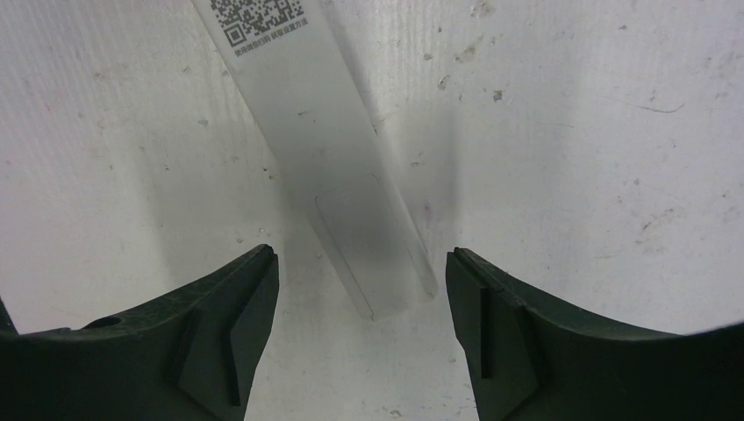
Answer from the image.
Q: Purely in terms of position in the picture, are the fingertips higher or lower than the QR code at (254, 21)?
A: lower
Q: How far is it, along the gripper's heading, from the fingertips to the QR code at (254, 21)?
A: about 0.037 metres
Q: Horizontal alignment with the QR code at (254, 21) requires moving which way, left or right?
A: left
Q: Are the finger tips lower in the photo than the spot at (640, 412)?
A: no
